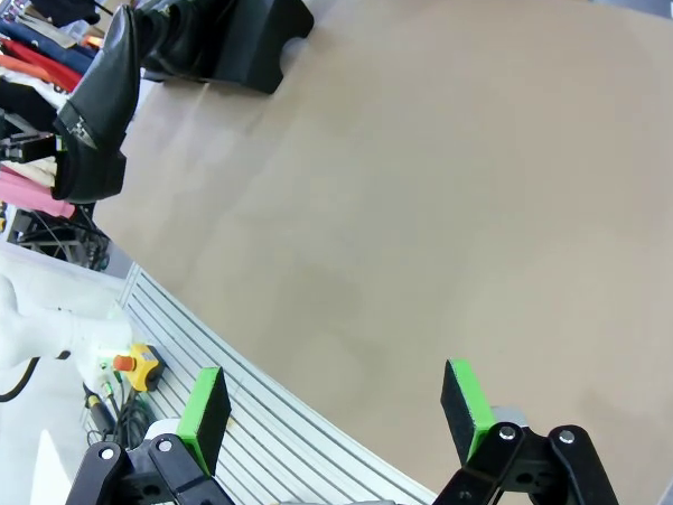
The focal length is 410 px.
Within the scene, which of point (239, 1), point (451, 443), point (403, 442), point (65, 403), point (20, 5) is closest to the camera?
point (451, 443)

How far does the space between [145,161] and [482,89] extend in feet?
2.352

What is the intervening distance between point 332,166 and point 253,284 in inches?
7.46

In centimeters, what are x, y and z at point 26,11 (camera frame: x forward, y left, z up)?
(116.9, 135.4, 106.9)

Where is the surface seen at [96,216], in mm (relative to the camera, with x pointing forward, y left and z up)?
(908, 606, 93)

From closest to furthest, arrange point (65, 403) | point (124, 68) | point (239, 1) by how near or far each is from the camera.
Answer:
point (124, 68) < point (239, 1) < point (65, 403)

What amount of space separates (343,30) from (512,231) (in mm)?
433

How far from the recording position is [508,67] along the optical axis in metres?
0.421

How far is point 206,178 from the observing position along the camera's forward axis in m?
0.670

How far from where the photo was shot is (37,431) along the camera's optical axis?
5.573 ft

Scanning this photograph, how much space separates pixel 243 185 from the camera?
0.609m

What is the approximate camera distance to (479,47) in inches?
17.70

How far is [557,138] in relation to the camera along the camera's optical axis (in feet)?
1.218

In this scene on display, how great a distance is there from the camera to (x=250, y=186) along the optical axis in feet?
1.968

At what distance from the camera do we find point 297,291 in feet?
1.635

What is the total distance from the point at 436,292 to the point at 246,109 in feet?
1.528

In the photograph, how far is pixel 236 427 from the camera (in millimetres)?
666

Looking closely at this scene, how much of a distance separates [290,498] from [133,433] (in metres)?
0.439

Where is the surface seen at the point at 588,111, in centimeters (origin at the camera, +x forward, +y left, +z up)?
(35.7, -26.8, 15.0)

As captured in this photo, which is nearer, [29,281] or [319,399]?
[319,399]

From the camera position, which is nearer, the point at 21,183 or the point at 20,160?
the point at 20,160

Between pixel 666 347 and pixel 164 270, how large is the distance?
0.716 m

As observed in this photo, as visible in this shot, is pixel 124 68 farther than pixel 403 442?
Yes
